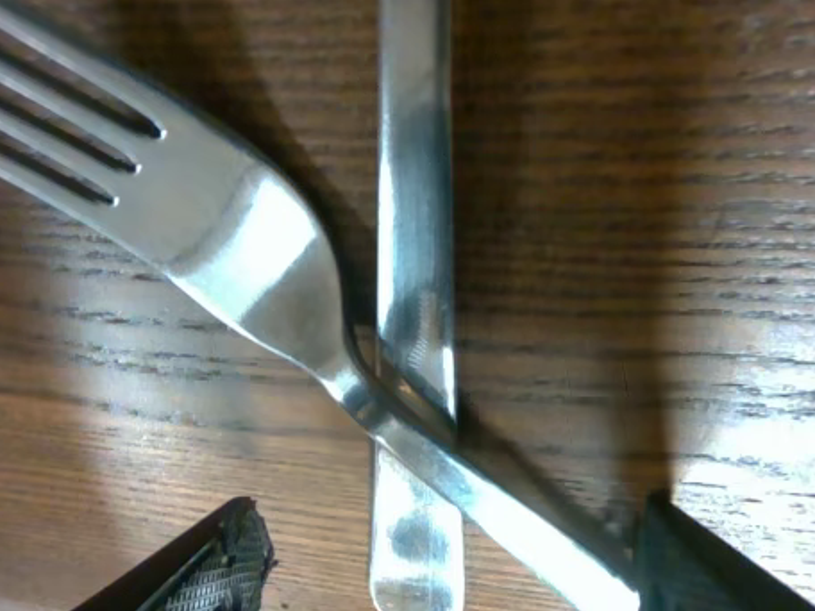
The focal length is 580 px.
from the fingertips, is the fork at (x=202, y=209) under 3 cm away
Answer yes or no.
no
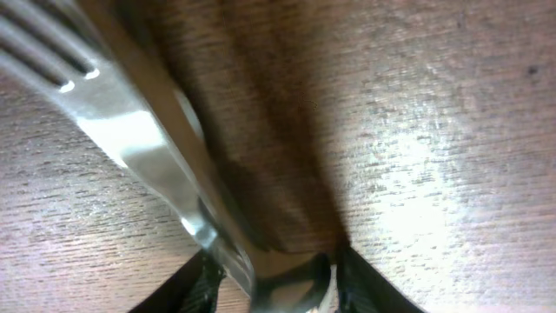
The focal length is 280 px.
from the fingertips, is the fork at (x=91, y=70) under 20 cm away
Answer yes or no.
yes
